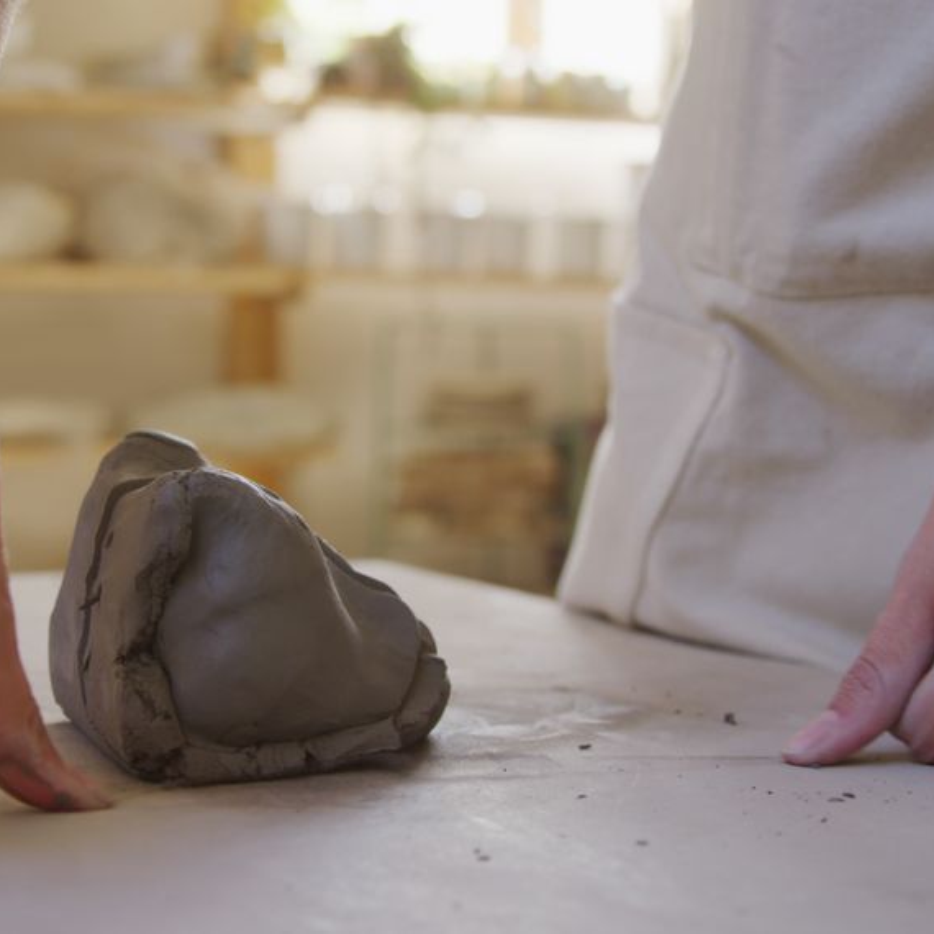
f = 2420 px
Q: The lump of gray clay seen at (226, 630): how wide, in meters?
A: Around 0.115 meters, I'd say.
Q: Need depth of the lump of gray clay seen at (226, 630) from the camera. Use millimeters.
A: The depth is 683 millimeters.
